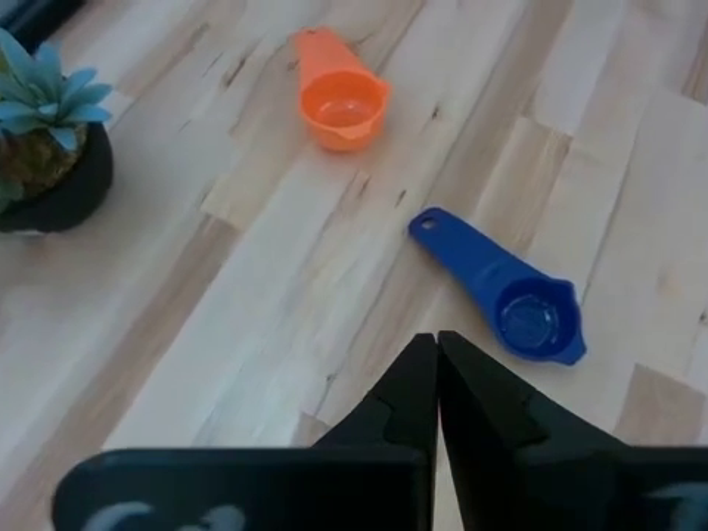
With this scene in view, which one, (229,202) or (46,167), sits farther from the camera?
(229,202)

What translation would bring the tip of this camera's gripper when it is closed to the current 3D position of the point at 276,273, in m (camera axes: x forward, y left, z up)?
(0.208, 0.068, 0.015)

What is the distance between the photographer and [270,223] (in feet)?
1.08

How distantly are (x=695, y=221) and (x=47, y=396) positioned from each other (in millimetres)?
438

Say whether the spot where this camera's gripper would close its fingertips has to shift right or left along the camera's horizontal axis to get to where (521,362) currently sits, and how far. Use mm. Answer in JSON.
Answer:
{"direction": "right", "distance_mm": 86}

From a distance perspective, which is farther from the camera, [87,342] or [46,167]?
[87,342]

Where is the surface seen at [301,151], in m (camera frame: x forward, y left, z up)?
(0.352, 0.037, 0.083)

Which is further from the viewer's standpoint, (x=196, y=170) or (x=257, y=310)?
(x=196, y=170)

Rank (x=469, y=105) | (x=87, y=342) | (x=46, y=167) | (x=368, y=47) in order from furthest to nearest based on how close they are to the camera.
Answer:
1. (x=368, y=47)
2. (x=469, y=105)
3. (x=87, y=342)
4. (x=46, y=167)

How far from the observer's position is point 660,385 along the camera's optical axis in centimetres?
28.0

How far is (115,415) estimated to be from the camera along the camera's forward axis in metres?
0.29

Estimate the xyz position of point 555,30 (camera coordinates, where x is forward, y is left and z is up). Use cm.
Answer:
(39.5, -17.2, 20.1)

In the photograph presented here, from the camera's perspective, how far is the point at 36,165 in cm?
25.9

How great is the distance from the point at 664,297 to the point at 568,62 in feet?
0.68

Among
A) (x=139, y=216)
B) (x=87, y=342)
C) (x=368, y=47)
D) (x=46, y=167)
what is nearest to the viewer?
(x=46, y=167)

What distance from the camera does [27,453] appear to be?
279 mm

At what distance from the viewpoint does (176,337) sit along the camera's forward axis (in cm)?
30.3

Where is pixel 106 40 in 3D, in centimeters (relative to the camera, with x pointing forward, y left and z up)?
(39.6, 19.6, 18.0)

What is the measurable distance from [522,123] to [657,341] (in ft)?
0.60

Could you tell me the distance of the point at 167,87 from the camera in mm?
377

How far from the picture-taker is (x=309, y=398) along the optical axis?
0.937ft

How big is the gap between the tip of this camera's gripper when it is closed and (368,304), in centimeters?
19.9

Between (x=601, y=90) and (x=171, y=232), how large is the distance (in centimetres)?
34.3

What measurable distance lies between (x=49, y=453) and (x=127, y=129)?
22.3 centimetres

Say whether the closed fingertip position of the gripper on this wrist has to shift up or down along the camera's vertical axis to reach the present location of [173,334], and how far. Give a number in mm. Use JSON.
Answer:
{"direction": "down", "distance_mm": 22}

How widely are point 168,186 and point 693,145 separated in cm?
39.3

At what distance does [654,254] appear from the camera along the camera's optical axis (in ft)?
1.03
